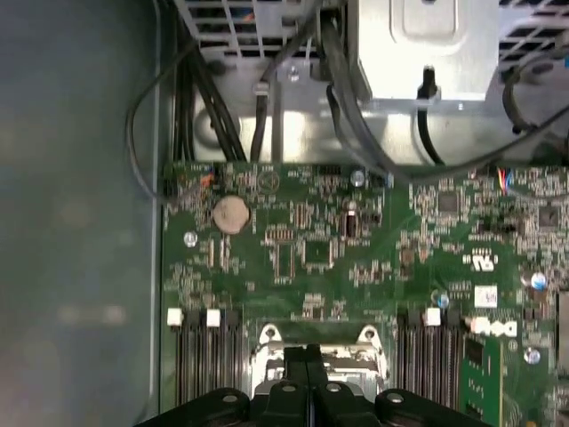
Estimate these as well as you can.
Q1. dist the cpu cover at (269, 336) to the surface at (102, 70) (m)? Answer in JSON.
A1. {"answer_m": 0.151}

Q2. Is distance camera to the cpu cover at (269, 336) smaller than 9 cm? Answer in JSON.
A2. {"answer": false}

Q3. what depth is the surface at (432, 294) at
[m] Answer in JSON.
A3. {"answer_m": 0.199}

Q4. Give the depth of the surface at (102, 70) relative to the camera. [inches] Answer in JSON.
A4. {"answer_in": 5.4}

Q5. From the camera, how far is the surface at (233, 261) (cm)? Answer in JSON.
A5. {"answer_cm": 20.0}

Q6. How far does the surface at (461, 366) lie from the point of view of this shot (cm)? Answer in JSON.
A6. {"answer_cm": 19.0}

